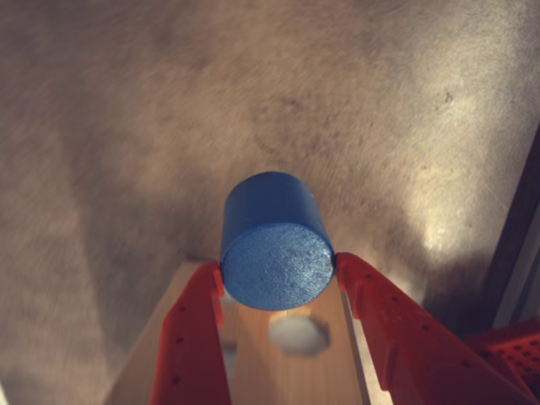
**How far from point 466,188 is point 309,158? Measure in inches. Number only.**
4.5

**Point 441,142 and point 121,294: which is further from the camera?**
point 121,294

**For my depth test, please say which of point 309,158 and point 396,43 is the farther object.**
point 309,158

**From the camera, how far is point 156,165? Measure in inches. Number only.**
14.3

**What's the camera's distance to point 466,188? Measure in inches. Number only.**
16.5

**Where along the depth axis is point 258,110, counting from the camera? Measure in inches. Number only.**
13.3

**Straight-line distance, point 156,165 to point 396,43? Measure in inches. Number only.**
5.8

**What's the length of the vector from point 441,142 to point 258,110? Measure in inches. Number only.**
4.5

